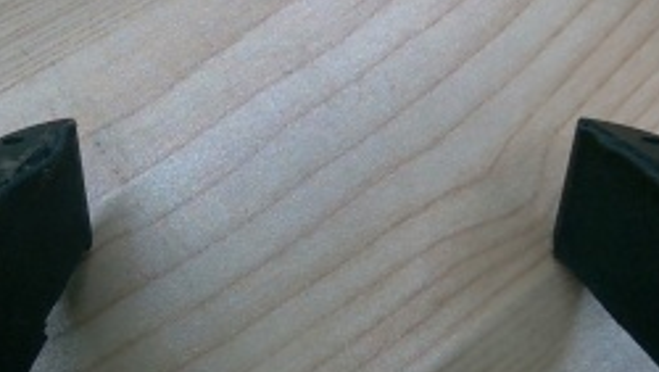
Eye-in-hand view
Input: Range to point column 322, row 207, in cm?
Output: Approx. 10.2 centimetres
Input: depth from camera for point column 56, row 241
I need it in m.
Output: Approx. 0.077 metres
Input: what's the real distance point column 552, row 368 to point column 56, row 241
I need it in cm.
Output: Approx. 7.9 centimetres
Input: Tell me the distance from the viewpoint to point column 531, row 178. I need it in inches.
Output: Approx. 4.2 inches
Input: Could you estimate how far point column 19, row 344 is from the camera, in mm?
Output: Approx. 68 millimetres
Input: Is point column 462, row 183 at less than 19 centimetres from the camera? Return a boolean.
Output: True
